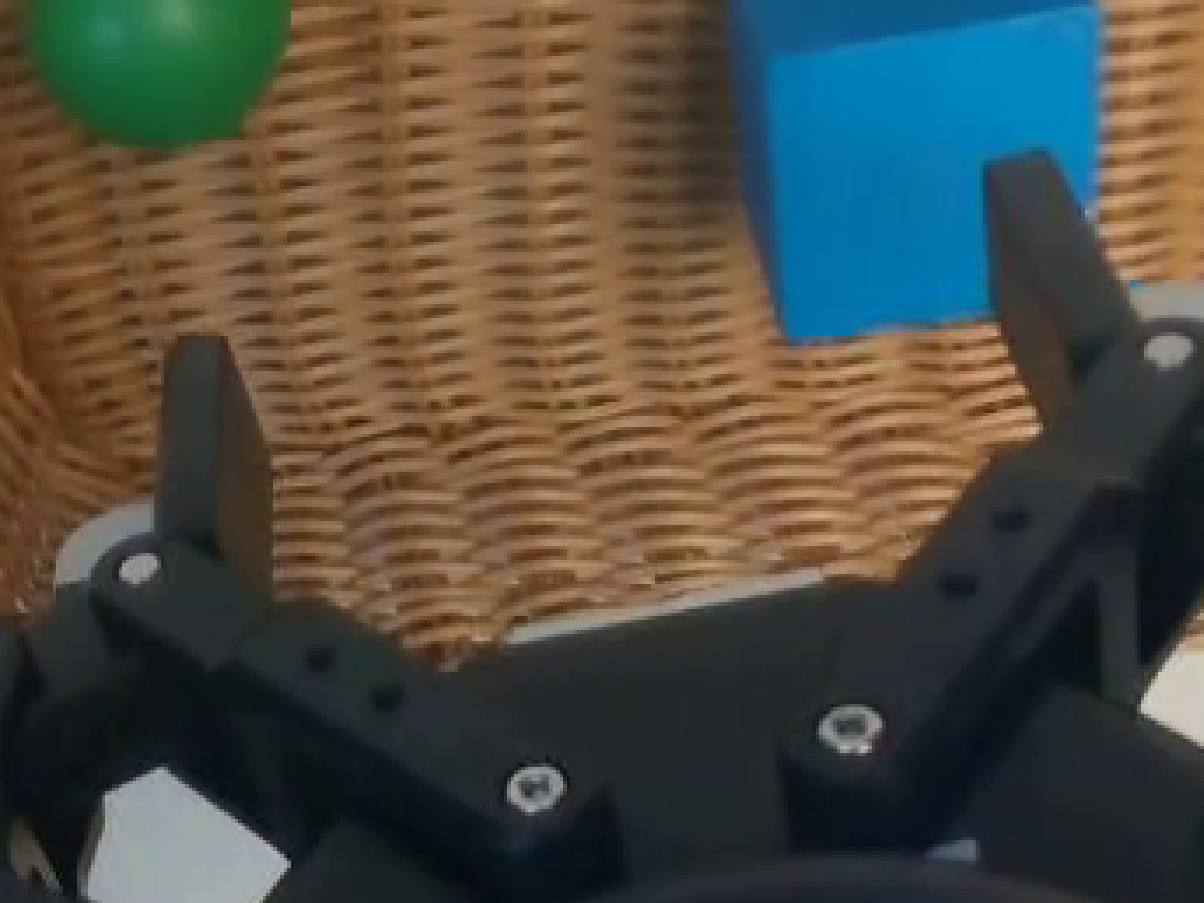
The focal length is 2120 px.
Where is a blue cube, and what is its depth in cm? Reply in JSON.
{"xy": [918, 43], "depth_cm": 32.2}
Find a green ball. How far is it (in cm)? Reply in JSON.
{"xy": [155, 19], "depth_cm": 33.3}
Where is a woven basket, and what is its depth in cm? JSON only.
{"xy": [467, 253], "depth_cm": 39.8}
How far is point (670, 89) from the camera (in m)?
0.377
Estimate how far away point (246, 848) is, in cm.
51.5
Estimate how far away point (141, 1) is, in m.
0.332
